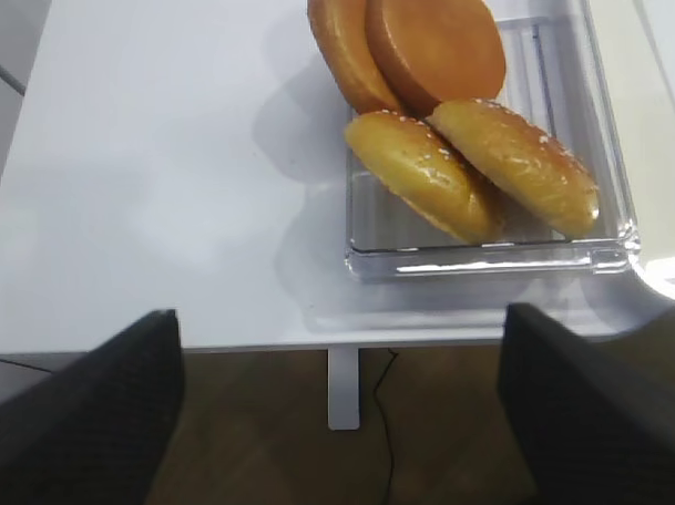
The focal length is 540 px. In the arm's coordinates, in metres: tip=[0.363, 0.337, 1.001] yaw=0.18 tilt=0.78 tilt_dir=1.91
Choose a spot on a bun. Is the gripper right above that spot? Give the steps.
Bun: pixel (397, 146)
Spot straight below the gripper: (415, 455)
Offset right in the picture ≈ 0.015 m (measured parallel to the ground, though from here the point appears left of the landing spot)
Offset up in the picture ≈ 0.109 m
Picture right, in the arm's axes = (cos(yaw), sin(yaw)) = (cos(0.18), sin(0.18)) = (0.984, 0.179)
Picture up, in the arm's axes = (-sin(yaw), cos(yaw)) = (-0.179, 0.984)
Move = offset right · picture right + offset up · picture up = 0.015 · (0.984, 0.179) + 0.109 · (-0.179, 0.984) = (-0.005, 0.110) m
Goal = tip + move = (0.363, 0.337) + (-0.005, 0.110) = (0.358, 0.447) m
Distance to move = √((-0.005)² + 0.110²) = 0.110 m
Lined up (within 0.02 m)? 0.110 ≥ 0.02, so no
